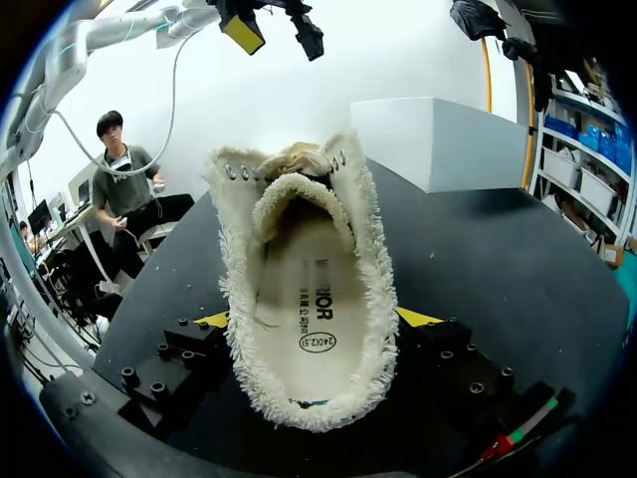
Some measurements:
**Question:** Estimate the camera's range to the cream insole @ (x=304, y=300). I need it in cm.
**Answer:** About 10.8 centimeters from the camera.

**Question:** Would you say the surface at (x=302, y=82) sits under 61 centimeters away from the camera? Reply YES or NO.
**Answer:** NO.

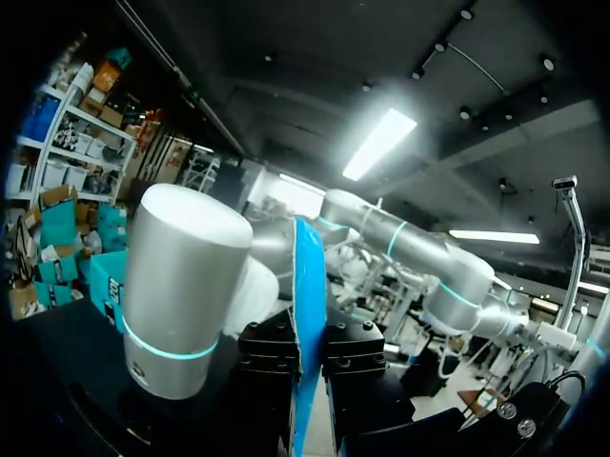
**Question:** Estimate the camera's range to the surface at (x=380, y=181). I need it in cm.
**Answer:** About 411.4 centimeters from the camera.

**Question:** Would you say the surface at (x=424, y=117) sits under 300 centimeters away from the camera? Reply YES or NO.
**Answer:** YES.

